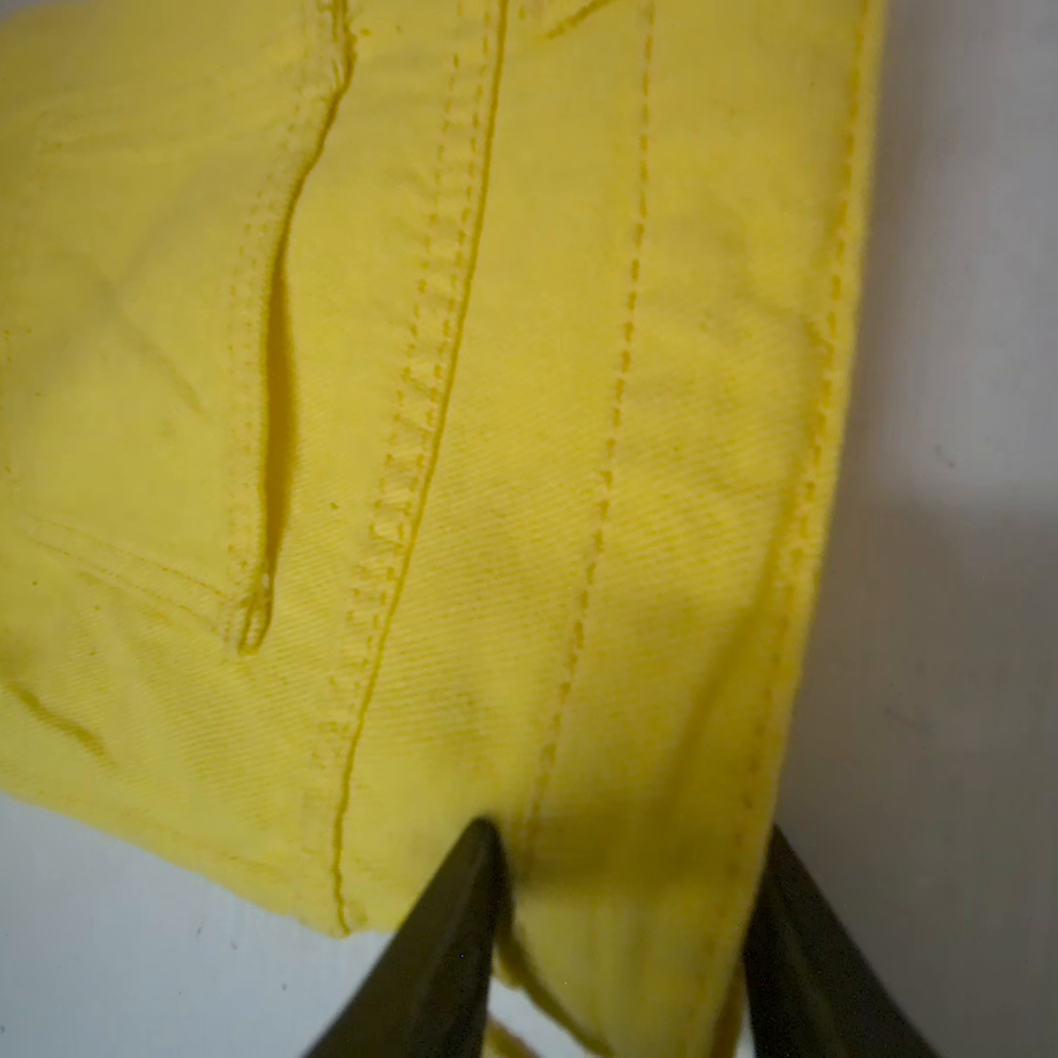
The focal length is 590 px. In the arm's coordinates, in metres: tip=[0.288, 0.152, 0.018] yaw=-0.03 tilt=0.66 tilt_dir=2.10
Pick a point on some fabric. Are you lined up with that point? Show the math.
Fabric: pixel (301, 354)
Going straight down, the gripper lands at: (609, 859)
Gap right in the image ≈ -0.057 m
Gap up in the image ≈ 0.081 m
Image right, in the arm's axes = (cos(yaw), sin(yaw)) = (cos(-0.03), sin(-0.03)) = (1.000, -0.030)
Image up, in the arm's axes = (-sin(yaw), cos(yaw)) = (0.030, 1.000)
Move = gap right × image right + gap up × image up = -0.057 × (1.000, -0.030) + 0.081 × (0.030, 1.000) = (-0.055, 0.083) m
Target = tip + move = (0.288, 0.152) + (-0.055, 0.083) = (0.233, 0.235) m
Length of the move = √((-0.055)² + 0.083²) = 0.100 m
Lined up (within 0.02 m)? 0.100 ≥ 0.02, so no
